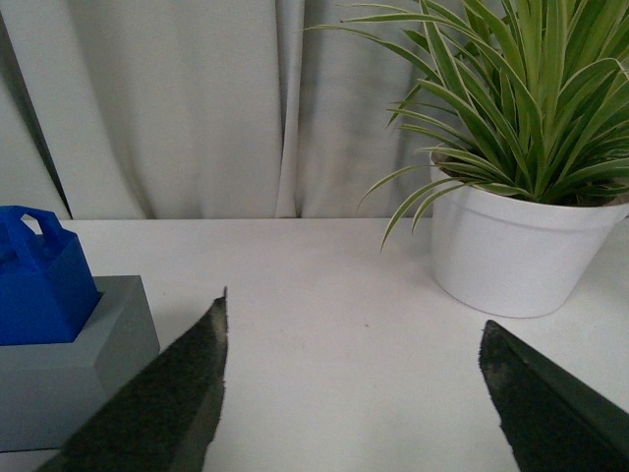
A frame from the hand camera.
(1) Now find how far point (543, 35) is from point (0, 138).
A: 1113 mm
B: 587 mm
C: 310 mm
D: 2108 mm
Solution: B
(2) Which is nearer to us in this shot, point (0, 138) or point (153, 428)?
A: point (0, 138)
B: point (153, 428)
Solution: B
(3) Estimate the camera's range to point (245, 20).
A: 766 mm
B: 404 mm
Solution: B
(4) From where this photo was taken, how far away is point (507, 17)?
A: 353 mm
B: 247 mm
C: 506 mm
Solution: A
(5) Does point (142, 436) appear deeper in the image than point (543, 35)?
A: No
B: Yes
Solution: A
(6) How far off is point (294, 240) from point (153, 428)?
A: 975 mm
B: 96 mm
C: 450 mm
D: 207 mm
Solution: C
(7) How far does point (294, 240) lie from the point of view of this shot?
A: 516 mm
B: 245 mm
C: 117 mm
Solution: A
